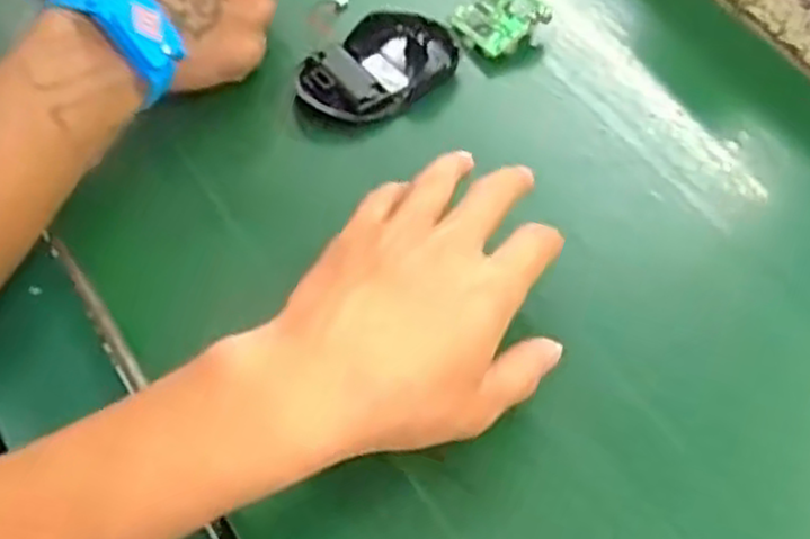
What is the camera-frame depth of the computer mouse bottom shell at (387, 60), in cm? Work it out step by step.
Edge pixels: (311, 110), (442, 23)
Real span across the line of sight ≈ 8.7 cm
Span in the image = √((442 − 311)² + (110 − 23)²) = 157 px
Focal length ≈ 840 px
Depth = focal length × real span / span in the image = 840 × 8.7 / 157 = 46.5 cm
